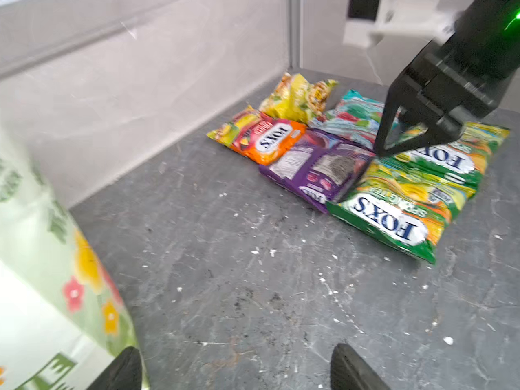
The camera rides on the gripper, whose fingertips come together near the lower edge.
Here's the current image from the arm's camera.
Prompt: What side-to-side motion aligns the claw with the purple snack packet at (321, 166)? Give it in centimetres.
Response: right 13.4

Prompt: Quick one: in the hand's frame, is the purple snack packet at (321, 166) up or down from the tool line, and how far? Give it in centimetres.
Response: down 4.6

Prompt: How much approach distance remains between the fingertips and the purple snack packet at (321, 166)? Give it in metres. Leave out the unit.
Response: 0.346

